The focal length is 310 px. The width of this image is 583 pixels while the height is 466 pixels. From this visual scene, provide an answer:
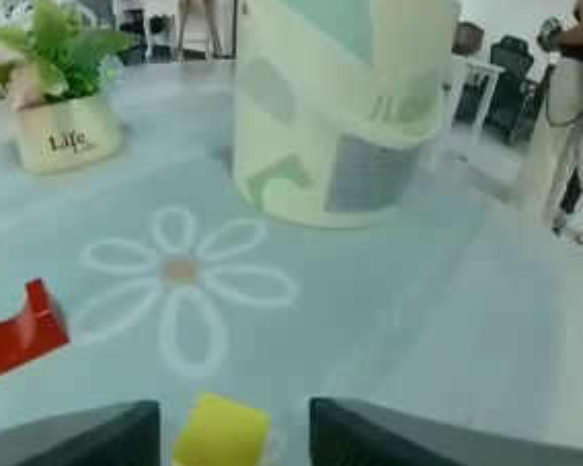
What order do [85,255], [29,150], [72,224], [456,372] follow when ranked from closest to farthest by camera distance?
[456,372] → [85,255] → [72,224] → [29,150]

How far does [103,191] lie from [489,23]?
4829 millimetres

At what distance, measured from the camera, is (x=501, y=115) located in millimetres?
3302

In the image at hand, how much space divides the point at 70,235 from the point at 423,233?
0.308 metres

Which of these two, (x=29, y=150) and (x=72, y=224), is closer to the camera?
(x=72, y=224)

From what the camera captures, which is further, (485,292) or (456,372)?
(485,292)

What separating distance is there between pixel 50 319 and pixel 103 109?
0.877 ft

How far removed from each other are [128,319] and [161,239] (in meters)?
0.079

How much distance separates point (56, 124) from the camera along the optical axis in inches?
10.36

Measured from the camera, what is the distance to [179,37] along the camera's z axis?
9.447 feet

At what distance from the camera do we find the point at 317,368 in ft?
0.519

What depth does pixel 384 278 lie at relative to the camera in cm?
22.4

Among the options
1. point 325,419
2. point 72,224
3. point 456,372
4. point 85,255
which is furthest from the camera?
point 72,224

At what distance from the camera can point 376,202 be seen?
0.860ft

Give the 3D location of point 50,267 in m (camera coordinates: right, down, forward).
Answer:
(-0.173, 0.024, 0.180)

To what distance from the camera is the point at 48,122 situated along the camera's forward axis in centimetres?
25.7

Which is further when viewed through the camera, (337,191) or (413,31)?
(337,191)

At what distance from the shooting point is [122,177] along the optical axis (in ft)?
0.960

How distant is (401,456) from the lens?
57 mm

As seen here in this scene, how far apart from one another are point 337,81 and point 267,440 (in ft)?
0.686

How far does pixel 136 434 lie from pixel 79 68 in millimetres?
329

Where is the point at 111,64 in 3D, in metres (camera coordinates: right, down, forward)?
(-0.171, -0.172, 0.254)

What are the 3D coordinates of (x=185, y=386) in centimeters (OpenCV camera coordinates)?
(-5.1, 7.7, 13.7)
